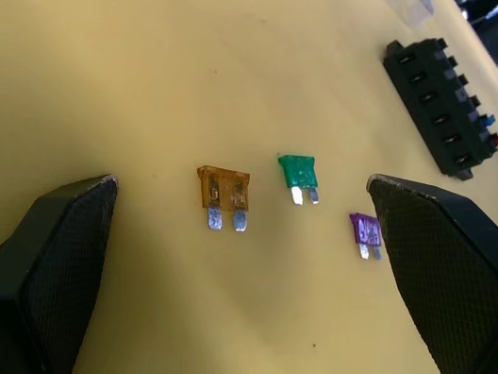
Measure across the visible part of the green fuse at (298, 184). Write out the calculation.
True span: about 1.9 cm
Edges: (296, 156), (301, 204)
Span in the image = sqrt((301 - 296)^2 + (204 - 156)^2) = 48 px
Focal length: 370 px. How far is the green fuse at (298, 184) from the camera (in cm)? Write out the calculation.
Distance from the camera = focal length * true span / span in the image = 370 * 1.9 / 48 = 14.6 cm
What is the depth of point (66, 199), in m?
0.075
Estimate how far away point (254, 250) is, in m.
0.117
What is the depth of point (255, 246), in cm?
11.8
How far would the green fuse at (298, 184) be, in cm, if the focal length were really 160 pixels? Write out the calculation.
Distance from the camera = focal length * true span / span in the image = 160 * 1.9 / 48 = 6.3 cm
